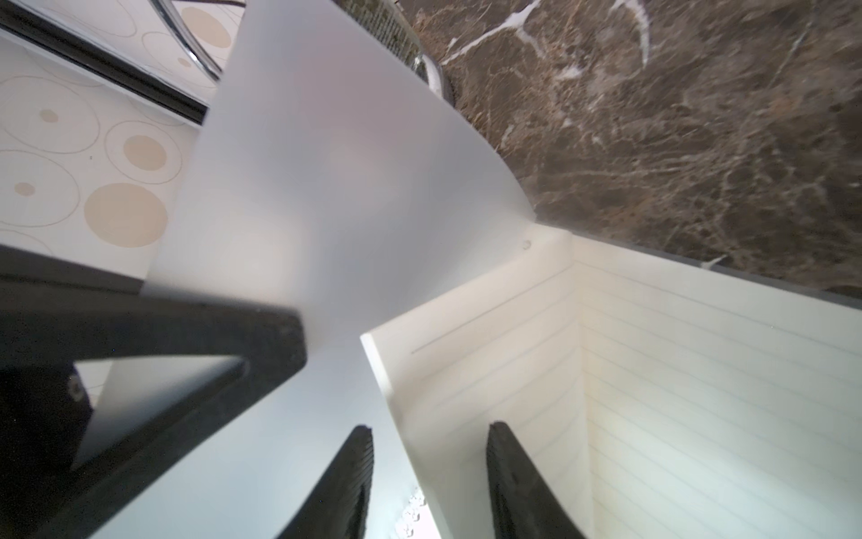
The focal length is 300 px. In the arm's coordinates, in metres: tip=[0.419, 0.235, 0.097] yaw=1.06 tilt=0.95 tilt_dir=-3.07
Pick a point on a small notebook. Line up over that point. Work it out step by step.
Small notebook: pixel (671, 380)
Going straight down, the gripper lands at: (454, 431)
Offset right in the image ≈ 0.063 m
Offset up in the image ≈ 0.016 m
Image right, in the arm's axes = (cos(yaw), sin(yaw)) = (cos(1.06), sin(1.06)) = (0.489, 0.872)
Image up, in the arm's axes = (-sin(yaw), cos(yaw)) = (-0.872, 0.489)
Move = offset right × image right + offset up × image up = 0.063 × (0.489, 0.872) + 0.016 × (-0.872, 0.489) = (0.017, 0.063) m
New position = tip + move = (0.419, 0.235) + (0.017, 0.063) = (0.436, 0.298) m
Length of the move = √(0.017² + 0.063²) = 0.065 m
Already lined up (within 0.02 m)? 0.065 ≥ 0.02, so no
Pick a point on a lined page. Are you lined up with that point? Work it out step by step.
Lined page: pixel (723, 364)
Going straight down, the gripper lands at: (454, 431)
Offset right in the image ≈ 0.080 m
Offset up in the image ≈ 0.022 m
Image right, in the arm's axes = (cos(yaw), sin(yaw)) = (cos(1.06), sin(1.06)) = (0.489, 0.872)
Image up, in the arm's axes = (-sin(yaw), cos(yaw)) = (-0.872, 0.489)
Move = offset right × image right + offset up × image up = 0.080 × (0.489, 0.872) + 0.022 × (-0.872, 0.489) = (0.020, 0.081) m
New position = tip + move = (0.419, 0.235) + (0.020, 0.081) = (0.439, 0.316) m
Length of the move = √(0.020² + 0.081²) = 0.083 m
Lined up (within 0.02 m)? 0.083 ≥ 0.02, so no
